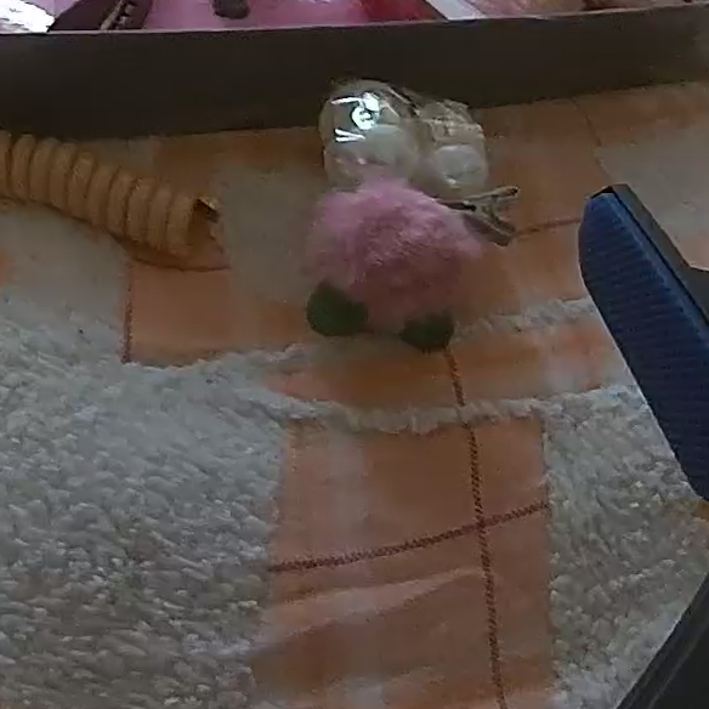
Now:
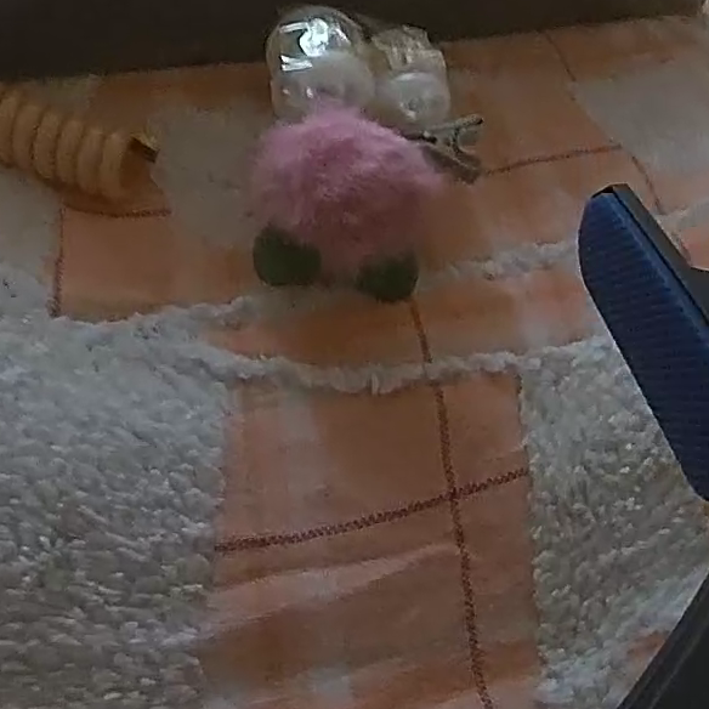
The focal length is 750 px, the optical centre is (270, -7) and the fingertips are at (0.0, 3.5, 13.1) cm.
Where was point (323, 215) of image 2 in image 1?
[374, 276]
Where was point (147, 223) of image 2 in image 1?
[209, 277]
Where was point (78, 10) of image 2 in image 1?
[142, 76]
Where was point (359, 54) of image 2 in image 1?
[407, 126]
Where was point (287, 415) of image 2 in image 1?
[334, 452]
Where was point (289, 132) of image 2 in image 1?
[344, 200]
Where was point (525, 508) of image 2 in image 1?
[544, 536]
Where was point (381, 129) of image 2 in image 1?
[427, 198]
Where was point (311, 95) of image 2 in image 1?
[362, 164]
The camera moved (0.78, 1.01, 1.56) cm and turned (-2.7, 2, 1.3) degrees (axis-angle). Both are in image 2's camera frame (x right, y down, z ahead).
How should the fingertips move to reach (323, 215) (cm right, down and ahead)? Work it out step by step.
In image 1: (374, 276)
Lens distortion: too large to triangulate
Depth ≈ 13.5 cm
Right of the camera = (x - centre x) · depth / focal length = (323 - 270) · 13.5 / 750 = 1.0 cm
Down from the camera = (y - centre y) · depth / focal length = (215 - (-7)) · 13.5 / 750 = 4.0 cm
From the fingertips = (right, down, depth) - fingertips = (1.0, 4.0, 13.5) - (0.0, 3.5, 13.1) = (1.0, 0.5, 0.4) cm
Is that point where the fingertips would close? yes
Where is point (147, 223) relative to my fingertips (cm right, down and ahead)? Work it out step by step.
In image 1: (209, 277)
Lens distortion: noticeable, but triangulation still works here
Corrected for the turn = (209, 277) rotated by (2.7, -2, -1.3) degrees = (190, 240)
Shift in x = 190 - 147 = 43 px
Pixels from centre = 190 - 270 = -80 px
Depth = (focal length · move right - pixels from centre · move ahead) / shift = (750 · 0.78 - (-80) · 1.56) / 43 = (585 - (-124.8)) / 43 = 709.8 / 43 = 16.5 cm
Right of the camera ≈ -2.8 cm
Down from the camera ≈ 5.3 cm
From the fingertips = (right, down, depth) - fingertips = (-2.8, 5.3, 16.5) - (0.0, 3.5, 13.1) = (-2.8, 1.8, 3.4) cm
Is that point where the fingertips would close? no
